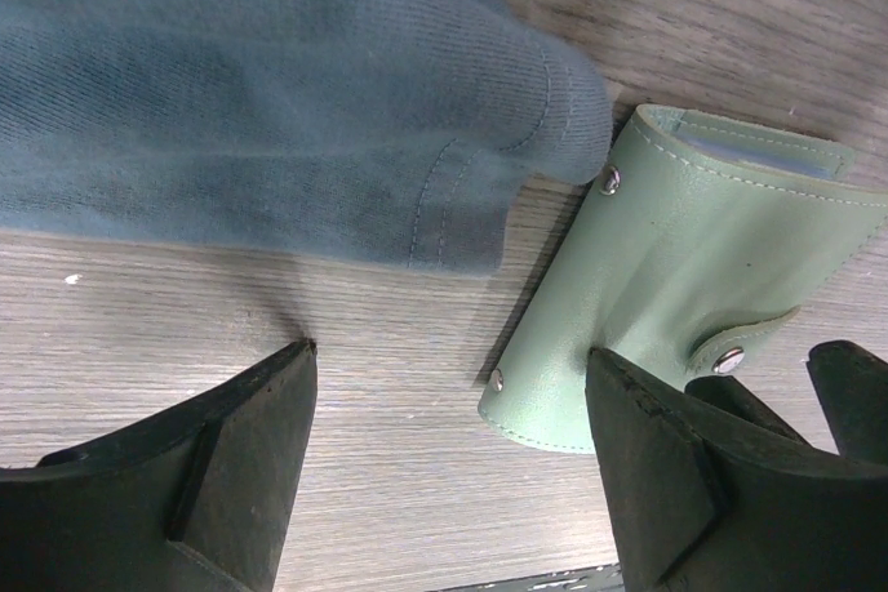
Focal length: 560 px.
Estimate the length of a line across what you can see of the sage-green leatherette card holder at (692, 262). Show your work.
Physical size ≈ 11.3 cm
Opposite edges: (505, 435), (790, 134)
Apparent size = √((790 − 505)² + (435 − 134)²) = 415 px
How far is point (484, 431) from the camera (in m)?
0.20
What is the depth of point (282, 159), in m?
0.10
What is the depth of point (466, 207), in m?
0.12
